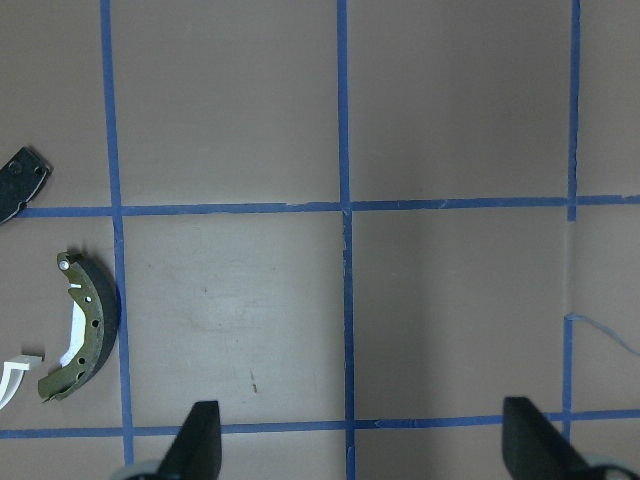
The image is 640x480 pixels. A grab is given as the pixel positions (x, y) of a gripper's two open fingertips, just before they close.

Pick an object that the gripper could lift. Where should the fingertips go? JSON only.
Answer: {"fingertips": [[64, 323], [125, 334]]}

